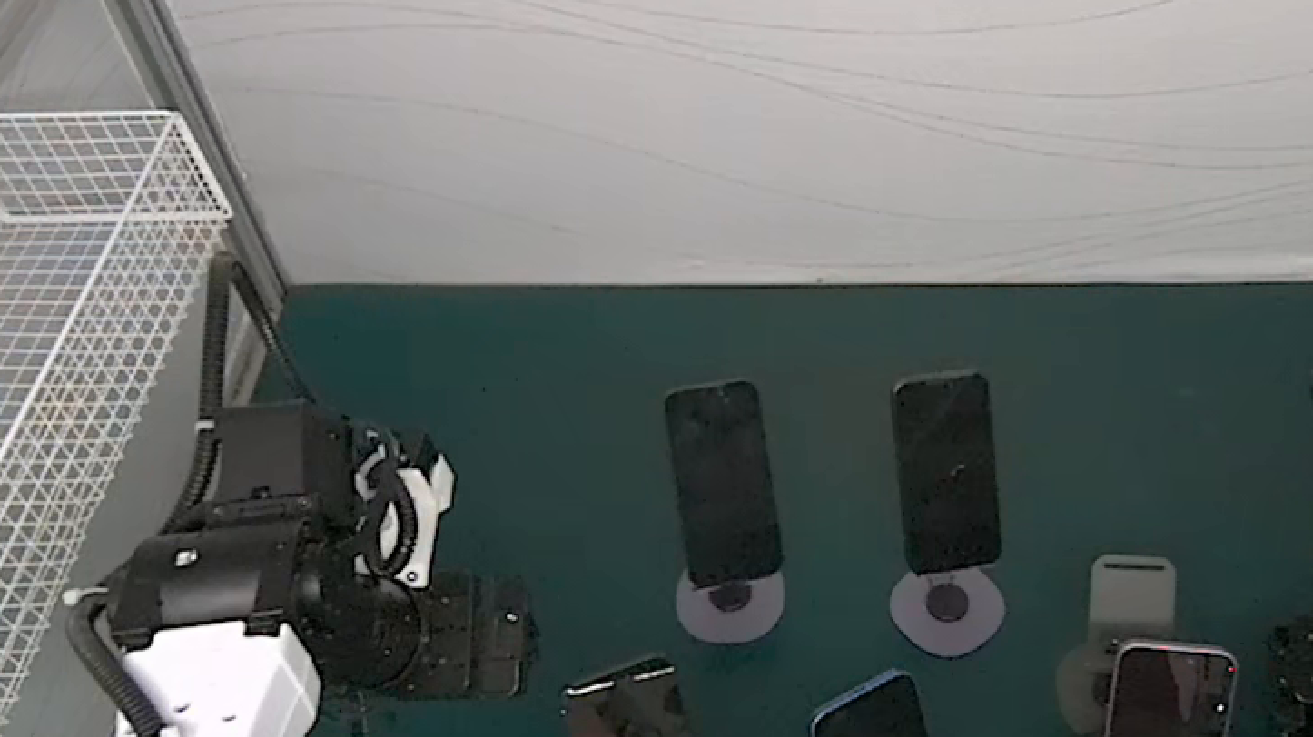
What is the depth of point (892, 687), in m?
0.774
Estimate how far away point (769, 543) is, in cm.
97.4
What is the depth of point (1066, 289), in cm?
125.5
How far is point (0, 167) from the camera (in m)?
0.799
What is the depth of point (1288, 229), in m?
1.245
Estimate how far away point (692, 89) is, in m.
1.105
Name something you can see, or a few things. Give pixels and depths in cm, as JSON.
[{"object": "purple round phone stand", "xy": [947, 614], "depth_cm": 102.3}, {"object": "back left black phone", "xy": [725, 492], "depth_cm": 96.0}, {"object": "grey round stand", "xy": [747, 612], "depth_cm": 102.3}]
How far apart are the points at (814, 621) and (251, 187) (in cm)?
63.7
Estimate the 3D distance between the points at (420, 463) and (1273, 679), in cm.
56.7
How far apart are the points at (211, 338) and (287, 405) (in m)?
0.057
